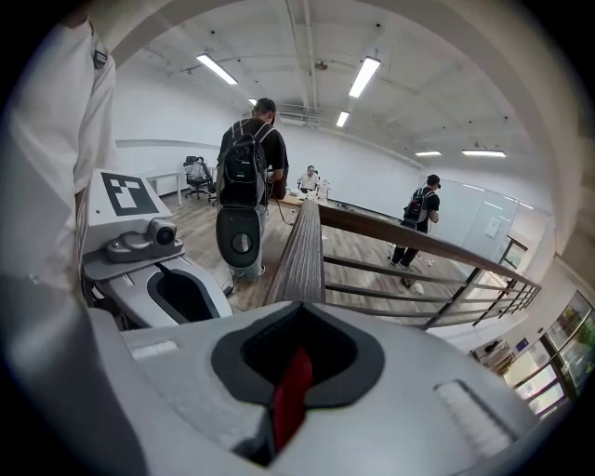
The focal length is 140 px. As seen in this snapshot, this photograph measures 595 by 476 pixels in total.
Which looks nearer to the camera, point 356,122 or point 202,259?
point 202,259

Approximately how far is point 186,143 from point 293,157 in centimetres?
351.6

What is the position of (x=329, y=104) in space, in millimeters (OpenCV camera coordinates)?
(880, -4060, 3411)

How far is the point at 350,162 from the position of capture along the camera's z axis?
4804mm

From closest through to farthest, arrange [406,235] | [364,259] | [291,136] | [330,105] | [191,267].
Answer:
[191,267] < [406,235] < [364,259] < [330,105] < [291,136]

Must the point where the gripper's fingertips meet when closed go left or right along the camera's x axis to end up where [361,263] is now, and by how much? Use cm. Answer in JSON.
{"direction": "right", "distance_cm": 28.0}

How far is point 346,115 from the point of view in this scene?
2.834m

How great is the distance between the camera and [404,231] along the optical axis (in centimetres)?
50.5

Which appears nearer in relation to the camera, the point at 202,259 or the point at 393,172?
the point at 202,259

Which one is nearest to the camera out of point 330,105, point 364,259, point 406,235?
point 406,235

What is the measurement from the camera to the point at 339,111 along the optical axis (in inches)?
142.16

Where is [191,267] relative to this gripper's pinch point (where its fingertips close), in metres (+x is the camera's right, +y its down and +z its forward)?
(-0.103, -0.021, 0.012)

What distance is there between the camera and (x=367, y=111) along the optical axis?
330.0cm

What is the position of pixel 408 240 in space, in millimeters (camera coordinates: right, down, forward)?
(459, 22, 520)

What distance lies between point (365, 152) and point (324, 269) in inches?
199.99

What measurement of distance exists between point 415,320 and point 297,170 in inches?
209.70

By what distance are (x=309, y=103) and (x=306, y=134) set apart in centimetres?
116.1

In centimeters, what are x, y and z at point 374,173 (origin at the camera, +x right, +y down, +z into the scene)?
(282.5, -239.8, 486.5)

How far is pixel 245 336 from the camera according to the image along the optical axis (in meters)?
0.061

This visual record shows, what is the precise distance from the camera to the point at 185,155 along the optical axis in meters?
2.817

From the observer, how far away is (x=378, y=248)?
2550mm

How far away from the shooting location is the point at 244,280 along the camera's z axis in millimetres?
1284

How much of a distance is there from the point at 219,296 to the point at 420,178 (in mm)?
7180

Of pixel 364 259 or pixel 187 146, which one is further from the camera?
pixel 187 146

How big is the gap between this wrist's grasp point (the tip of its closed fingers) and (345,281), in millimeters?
1630

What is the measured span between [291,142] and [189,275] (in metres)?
5.771

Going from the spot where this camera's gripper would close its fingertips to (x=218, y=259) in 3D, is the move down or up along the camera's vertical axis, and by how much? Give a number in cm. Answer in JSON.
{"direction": "down", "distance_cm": 22.1}
